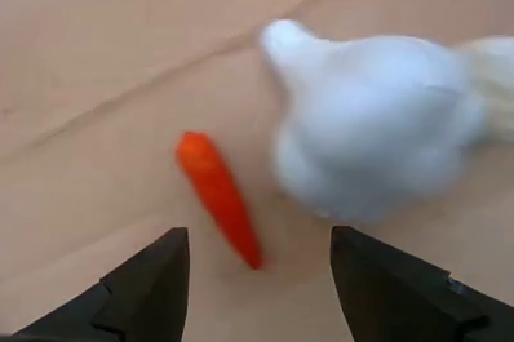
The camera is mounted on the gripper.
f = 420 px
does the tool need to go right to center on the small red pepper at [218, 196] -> No.
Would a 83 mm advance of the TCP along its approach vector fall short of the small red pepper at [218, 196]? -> No.
